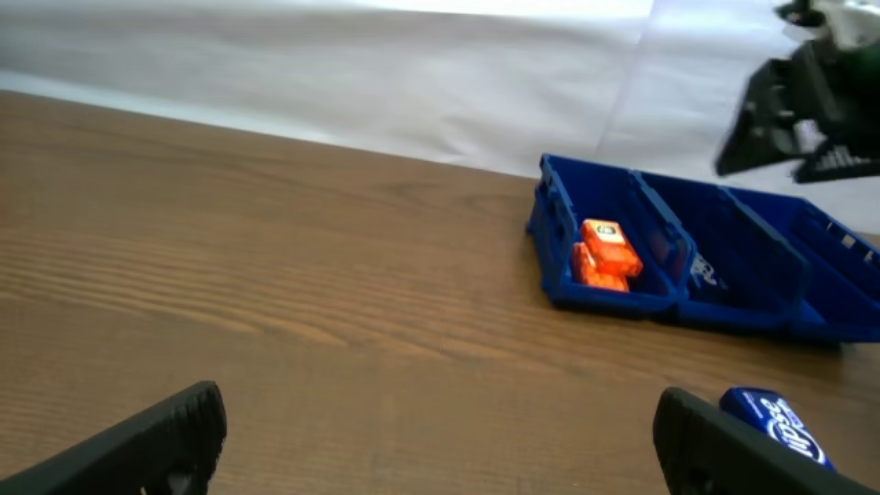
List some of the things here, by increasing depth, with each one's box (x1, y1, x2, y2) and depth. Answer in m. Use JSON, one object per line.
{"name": "blue snack package", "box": [719, 388, 836, 472], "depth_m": 0.290}
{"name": "orange snack package", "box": [572, 243, 628, 292], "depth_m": 0.390}
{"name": "orange snack package", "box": [580, 219, 644, 276], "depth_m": 0.395}
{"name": "blue snack package", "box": [689, 253, 729, 304], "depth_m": 0.399}
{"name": "blue plastic bin", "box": [528, 155, 880, 341], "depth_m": 0.437}

